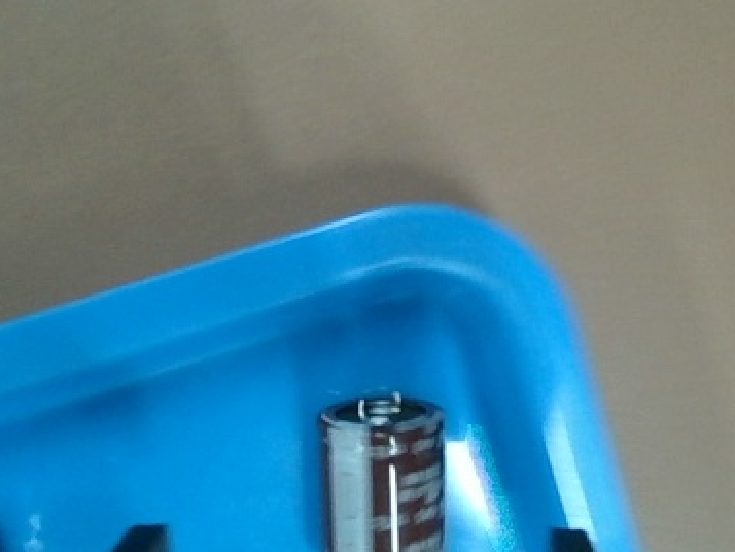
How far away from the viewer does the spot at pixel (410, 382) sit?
7.9in

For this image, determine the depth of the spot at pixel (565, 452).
6.9in

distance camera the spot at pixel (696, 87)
7.8in

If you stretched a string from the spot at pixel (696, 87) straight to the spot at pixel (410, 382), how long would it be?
4.1in

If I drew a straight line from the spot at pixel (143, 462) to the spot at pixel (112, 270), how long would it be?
1.9in

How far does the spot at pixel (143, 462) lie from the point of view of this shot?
7.8in

